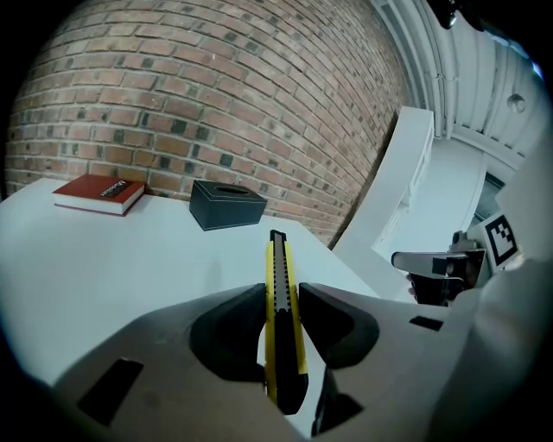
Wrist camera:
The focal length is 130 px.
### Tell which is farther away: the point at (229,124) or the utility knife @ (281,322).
The point at (229,124)

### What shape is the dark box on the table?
Rectangular box

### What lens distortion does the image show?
Strong fisheye distortion, dark corners

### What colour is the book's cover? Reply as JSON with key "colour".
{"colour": "red"}

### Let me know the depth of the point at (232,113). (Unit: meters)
About 0.329 m

